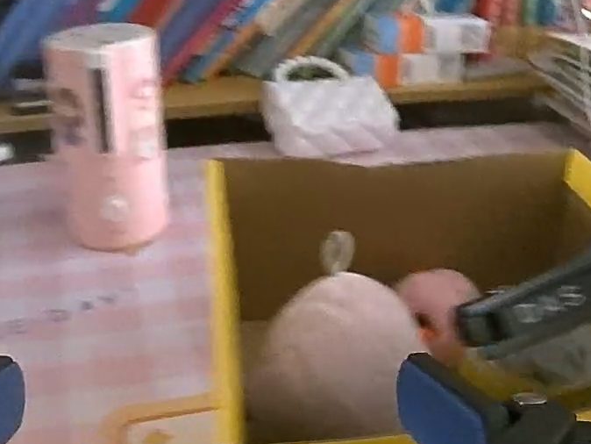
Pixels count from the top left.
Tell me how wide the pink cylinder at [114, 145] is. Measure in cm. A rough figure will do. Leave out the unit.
8

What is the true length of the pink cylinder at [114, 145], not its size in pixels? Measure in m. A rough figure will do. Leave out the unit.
0.17

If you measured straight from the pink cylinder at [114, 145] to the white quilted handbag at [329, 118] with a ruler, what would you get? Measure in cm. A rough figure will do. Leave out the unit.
25

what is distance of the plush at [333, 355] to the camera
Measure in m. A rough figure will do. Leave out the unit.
0.26

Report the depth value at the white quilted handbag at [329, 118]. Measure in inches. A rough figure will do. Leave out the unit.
25

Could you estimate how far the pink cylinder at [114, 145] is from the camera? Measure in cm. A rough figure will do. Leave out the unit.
47

